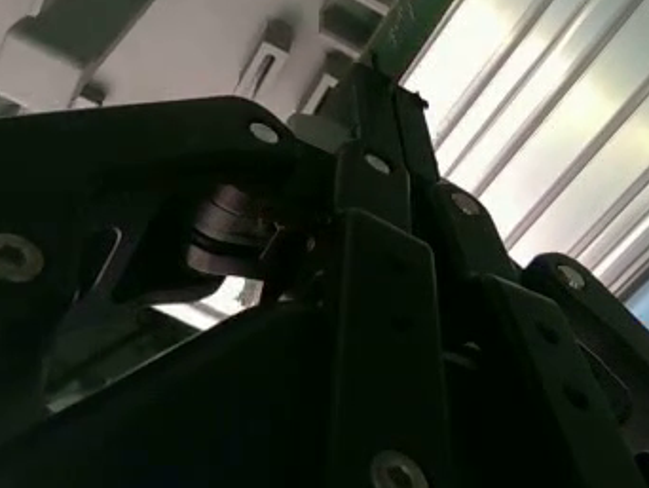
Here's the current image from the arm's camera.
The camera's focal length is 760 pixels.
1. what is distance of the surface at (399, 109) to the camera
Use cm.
15.3 cm
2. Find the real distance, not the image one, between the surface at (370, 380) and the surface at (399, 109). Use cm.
8.7 cm
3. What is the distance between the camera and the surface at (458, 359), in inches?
4.0 in
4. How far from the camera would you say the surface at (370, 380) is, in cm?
7.7 cm
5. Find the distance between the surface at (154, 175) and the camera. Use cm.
9.7 cm
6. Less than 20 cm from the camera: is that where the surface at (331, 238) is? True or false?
True
